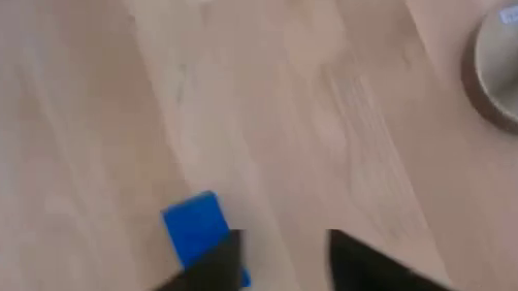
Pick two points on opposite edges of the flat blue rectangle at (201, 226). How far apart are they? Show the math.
True size ≈ 3.2 cm
Opposite edges: (171, 240), (223, 217)
Apparent size = √((223 - 171)² + (240 - 217)²) = 57 px
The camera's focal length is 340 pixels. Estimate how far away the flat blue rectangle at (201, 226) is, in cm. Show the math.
Depth = focal length × true size / apparent size = 340 × 3.2 / 57 = 19.1 cm
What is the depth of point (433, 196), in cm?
21.7
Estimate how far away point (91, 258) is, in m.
0.207
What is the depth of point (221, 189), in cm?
21.4
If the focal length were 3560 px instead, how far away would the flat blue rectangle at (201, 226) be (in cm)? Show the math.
Depth = focal length × true size / apparent size = 3560 × 3.2 / 57 = 199.9 cm
